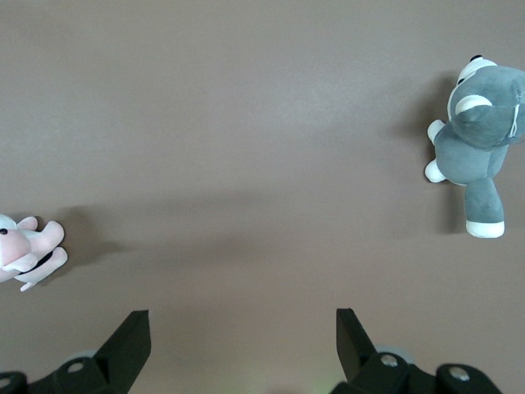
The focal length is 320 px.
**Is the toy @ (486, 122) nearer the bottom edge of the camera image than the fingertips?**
No

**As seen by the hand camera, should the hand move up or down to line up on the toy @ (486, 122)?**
Up

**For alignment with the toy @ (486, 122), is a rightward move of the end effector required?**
Yes

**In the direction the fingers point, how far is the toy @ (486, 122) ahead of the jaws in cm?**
Roughly 28.0 cm

